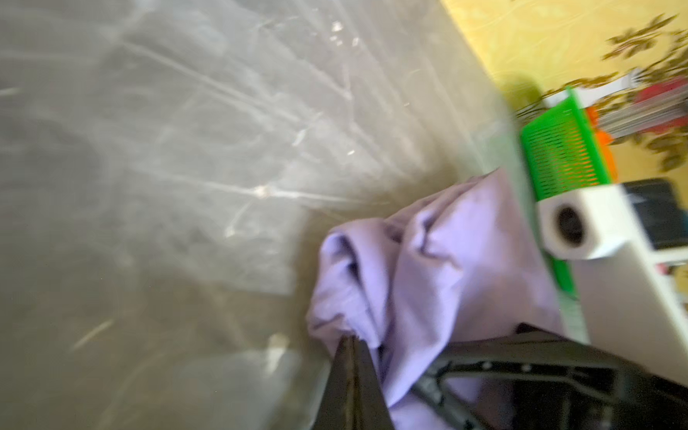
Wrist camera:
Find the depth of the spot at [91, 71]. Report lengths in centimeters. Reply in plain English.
From where the picture was taken, the spot at [91, 71] is about 7.1 centimeters away.

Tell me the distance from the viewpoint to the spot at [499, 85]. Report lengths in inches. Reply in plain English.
The spot at [499, 85] appears at a camera distance of 21.4 inches.

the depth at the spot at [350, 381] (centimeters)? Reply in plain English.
The spot at [350, 381] lies at roughly 7.3 centimeters from the camera.

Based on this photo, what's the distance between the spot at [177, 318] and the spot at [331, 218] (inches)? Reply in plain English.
As the crow flies, the spot at [177, 318] to the spot at [331, 218] is 2.6 inches.

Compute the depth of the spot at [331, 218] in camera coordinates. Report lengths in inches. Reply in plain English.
The spot at [331, 218] sits 4.6 inches from the camera.

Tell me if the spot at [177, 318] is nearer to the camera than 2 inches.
No

